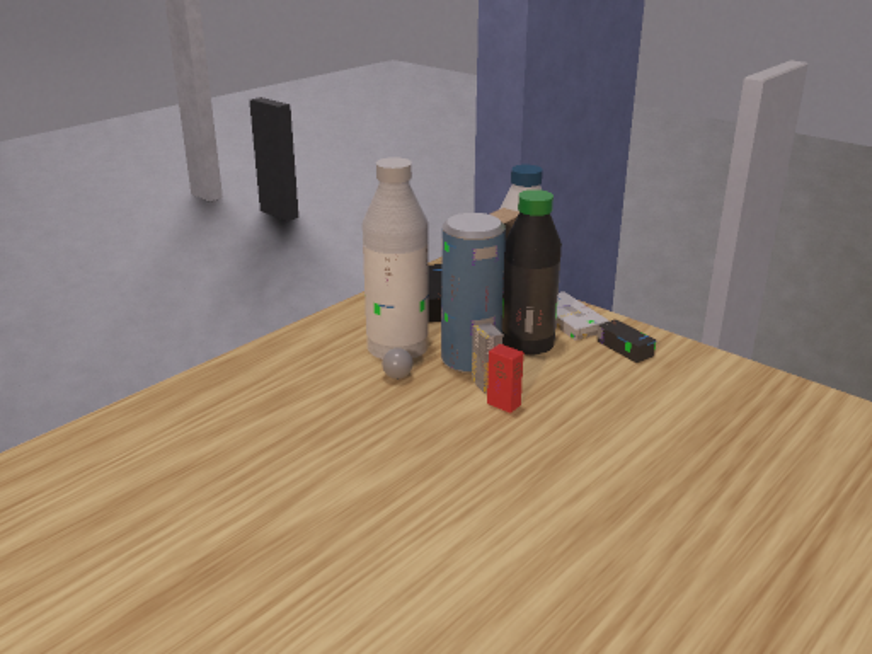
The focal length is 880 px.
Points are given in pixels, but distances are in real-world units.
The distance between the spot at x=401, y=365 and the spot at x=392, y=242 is 10.5 centimetres.
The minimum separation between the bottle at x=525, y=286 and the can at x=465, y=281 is 1.5 centimetres.
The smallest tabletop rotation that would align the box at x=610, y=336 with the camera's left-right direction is 55°.
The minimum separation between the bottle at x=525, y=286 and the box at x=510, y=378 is 7.7 centimetres.
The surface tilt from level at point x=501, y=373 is 90°.
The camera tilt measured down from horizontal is 28°.
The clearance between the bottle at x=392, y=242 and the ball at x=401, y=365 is 1.5 centimetres.
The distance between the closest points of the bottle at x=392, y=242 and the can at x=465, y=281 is 1.8 centimetres.
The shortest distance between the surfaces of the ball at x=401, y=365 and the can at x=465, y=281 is 3.0 centimetres.
